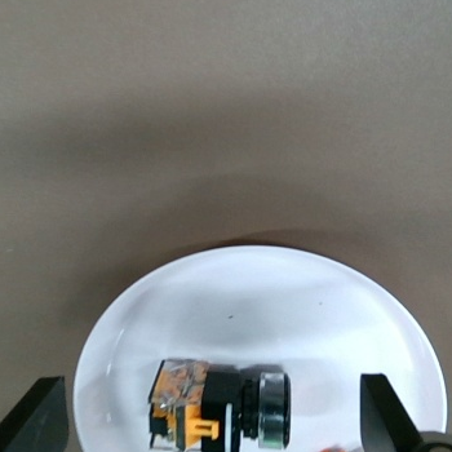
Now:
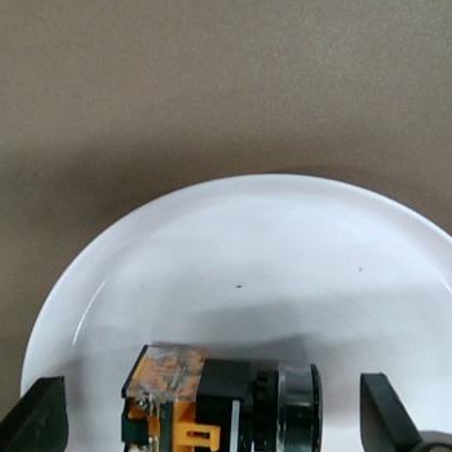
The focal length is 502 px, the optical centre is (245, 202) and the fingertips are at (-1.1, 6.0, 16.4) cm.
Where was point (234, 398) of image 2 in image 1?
[227, 402]
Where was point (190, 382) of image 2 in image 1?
[196, 390]
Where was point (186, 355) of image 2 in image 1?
[193, 368]
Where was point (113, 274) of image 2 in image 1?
[138, 308]
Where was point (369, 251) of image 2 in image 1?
[328, 291]
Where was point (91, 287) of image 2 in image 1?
[122, 320]
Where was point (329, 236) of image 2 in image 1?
[297, 282]
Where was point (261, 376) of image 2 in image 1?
[247, 383]
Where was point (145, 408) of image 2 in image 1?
[165, 410]
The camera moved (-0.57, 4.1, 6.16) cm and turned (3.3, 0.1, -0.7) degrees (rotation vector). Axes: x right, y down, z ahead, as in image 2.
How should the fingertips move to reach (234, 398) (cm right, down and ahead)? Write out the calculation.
In image 1: (227, 402)
Lens distortion: small
With the camera's turn undone = (227, 402) rotated by (-3.3, -0.1, 0.7) degrees = (223, 436)
Shift in y = 436 - 398 = 38 px
Pixels from centre = 436 - 202 = 234 px
Depth = (focal length * move down - pixels from centre * move ahead) / shift = (502 * 4.1 - 234 * 6.16) / 38 = (2058.2 - 1441.44) / 38 = 616.76 / 38 = 16.2 cm
Right of the camera = (x - centre x) * depth / focal length = (234 - 245) * 16.2 / 502 = -0.4 cm
Down from the camera = (y - centre y) * depth / focal length = (398 - 202) * 16.2 / 502 = 6.3 cm
From the fingertips = (right, down, depth) - fingertips = (-0.4, 6.3, 16.2) - (-1.1, 6.0, 16.4) = (0.7, 0.3, -0.2) cm
Between the fingers? yes
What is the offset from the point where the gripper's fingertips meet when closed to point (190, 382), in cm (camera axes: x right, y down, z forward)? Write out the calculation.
In image 1: (196, 390)
Lens distortion: small
With the camera's turn undone = (196, 390) rotated by (-3.3, -0.1, 0.7) degrees = (191, 423)
Shift in y = 423 - 382 = 41 px
Pixels from centre = 423 - 202 = 221 px
Depth = (focal length * move down - pixels from centre * move ahead) / shift = (502 * 4.1 - 221 * 6.16) / 41 = (2058.2 - 1361.36) / 41 = 696.84 / 41 = 17.0 cm
Right of the camera = (x - centre x) * depth / focal length = (190 - 245) * 17.0 / 502 = -1.9 cm
Down from the camera = (y - centre y) * depth / focal length = (382 - 202) * 17.0 / 502 = 6.1 cm
From the fingertips = (right, down, depth) - fingertips = (-1.9, 6.1, 17.0) - (-1.1, 6.0, 16.4) = (-0.8, 0.1, 0.6) cm
Between the fingers? maybe
